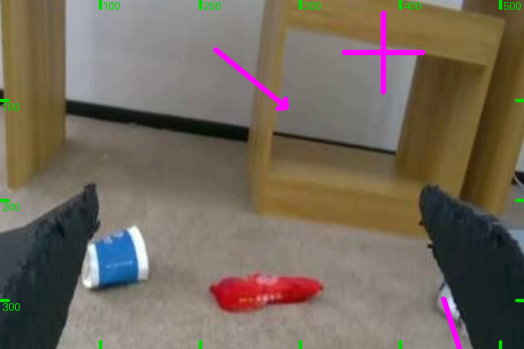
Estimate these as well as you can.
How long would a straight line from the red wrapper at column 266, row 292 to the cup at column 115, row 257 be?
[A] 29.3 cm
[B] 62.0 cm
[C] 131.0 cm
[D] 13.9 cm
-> A
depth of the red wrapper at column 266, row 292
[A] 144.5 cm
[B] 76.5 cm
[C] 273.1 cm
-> B
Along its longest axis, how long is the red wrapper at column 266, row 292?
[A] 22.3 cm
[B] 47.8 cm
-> A
